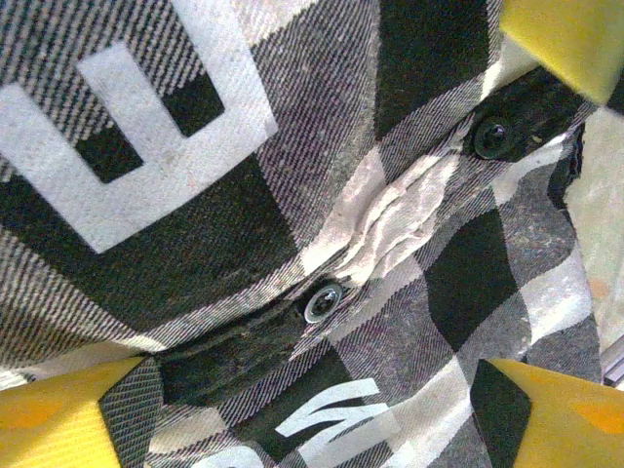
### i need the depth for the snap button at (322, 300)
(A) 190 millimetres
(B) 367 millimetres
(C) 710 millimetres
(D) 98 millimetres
(D)

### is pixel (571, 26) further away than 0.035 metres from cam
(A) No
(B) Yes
(B)

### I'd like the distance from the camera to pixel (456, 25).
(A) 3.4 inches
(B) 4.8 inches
(A)

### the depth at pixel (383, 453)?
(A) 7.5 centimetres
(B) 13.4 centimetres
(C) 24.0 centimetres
(B)

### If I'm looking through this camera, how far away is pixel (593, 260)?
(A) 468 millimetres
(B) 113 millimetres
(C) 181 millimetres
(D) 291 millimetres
(D)

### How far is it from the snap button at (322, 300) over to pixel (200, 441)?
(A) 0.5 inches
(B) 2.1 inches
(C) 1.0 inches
(B)

